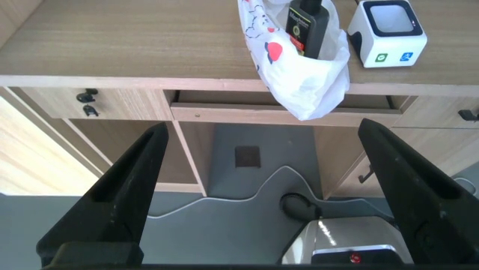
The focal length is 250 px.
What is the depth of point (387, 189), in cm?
10.7
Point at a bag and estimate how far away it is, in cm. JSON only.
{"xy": [307, 82], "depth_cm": 33.3}
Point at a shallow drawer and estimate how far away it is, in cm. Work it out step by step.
Pixel: (120, 104)
Edges: (36, 103), (161, 104)
Apparent span = sqrt((161 - 36)^2 + (104 - 103)^2) = 125 px
Real span ≈ 26.7 cm
Depth = focal length * real span / apparent span = 250 * 26.7 / 125 = 53.4 cm
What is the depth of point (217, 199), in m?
1.011
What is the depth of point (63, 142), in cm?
64.9
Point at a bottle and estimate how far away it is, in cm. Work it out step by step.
Pixel: (308, 15)
Edges: (287, 23), (325, 30)
Apparent span = sqrt((325 - 287)^2 + (30 - 23)^2) = 39 px
Real span ≈ 6.3 cm
Depth = focal length * real span / apparent span = 250 * 6.3 / 39 = 40.4 cm
